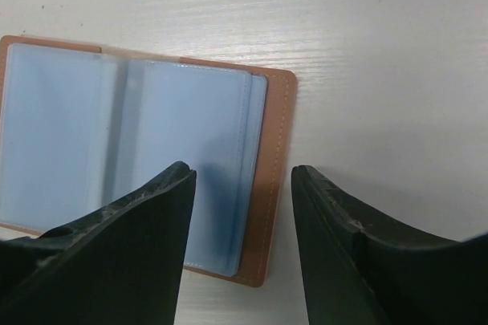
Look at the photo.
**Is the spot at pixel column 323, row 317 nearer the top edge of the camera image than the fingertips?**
no

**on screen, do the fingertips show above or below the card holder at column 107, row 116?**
below

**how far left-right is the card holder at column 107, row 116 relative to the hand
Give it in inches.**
2.8 inches to the left

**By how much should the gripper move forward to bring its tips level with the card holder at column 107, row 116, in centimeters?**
4.0 centimeters

